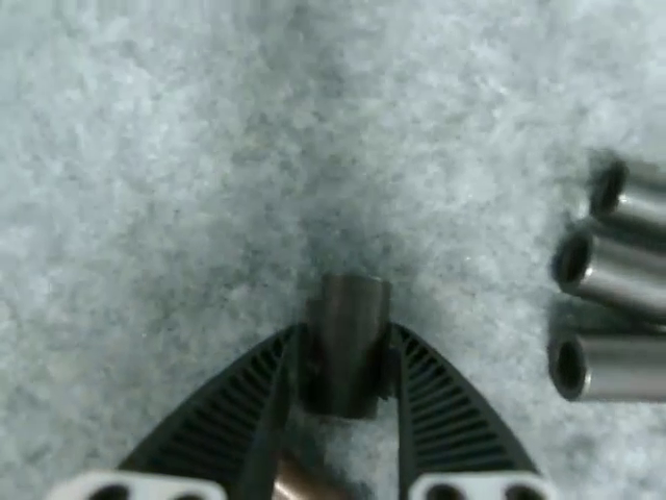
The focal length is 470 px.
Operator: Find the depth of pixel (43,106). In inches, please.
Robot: 5.1 inches
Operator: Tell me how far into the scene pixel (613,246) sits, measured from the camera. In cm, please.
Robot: 11.6 centimeters
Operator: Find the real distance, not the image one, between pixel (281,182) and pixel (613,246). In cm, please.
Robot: 8.7 centimeters
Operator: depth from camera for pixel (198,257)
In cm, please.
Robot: 12.5 centimeters
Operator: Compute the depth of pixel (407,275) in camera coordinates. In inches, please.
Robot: 5.0 inches
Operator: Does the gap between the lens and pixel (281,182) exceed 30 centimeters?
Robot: No
